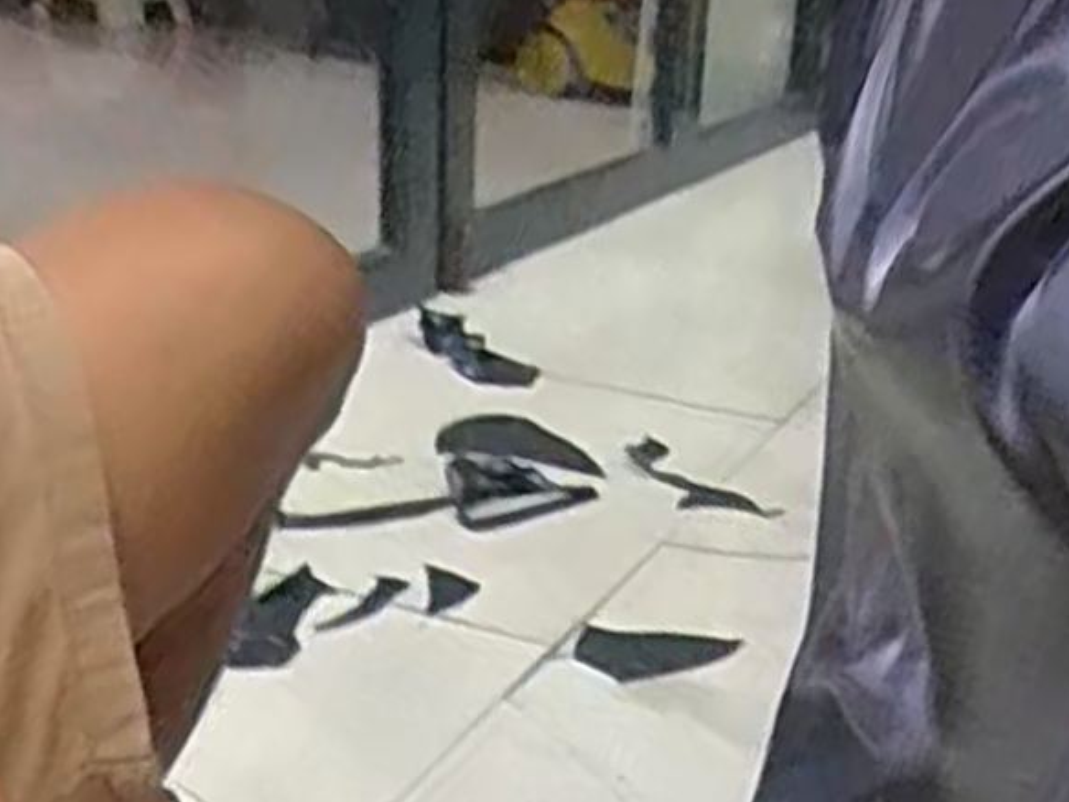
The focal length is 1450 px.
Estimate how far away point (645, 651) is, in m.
1.212
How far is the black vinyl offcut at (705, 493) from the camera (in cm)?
153.9
